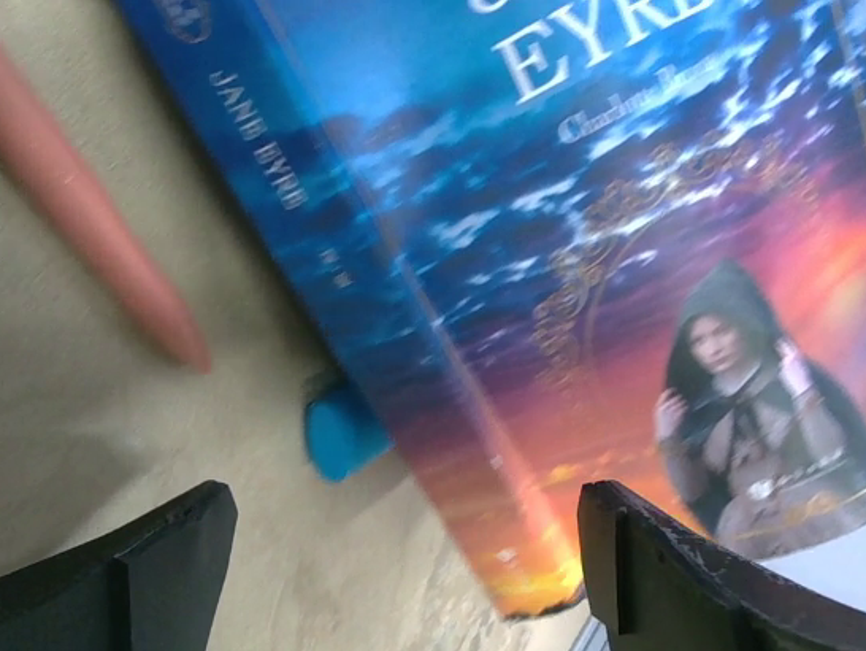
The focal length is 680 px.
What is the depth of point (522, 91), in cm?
14.1
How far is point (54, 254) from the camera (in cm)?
13.4
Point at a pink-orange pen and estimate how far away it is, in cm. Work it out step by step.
Pixel: (67, 184)
Opposite edges: (37, 212), (94, 172)
Apparent span = sqrt((94 - 37)^2 + (212 - 172)^2) = 70 px
Actual span ≈ 1.3 cm
Distance = focal length * actual span / apparent span = 680 * 1.3 / 70 = 12.6 cm
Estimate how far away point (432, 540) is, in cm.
28.4
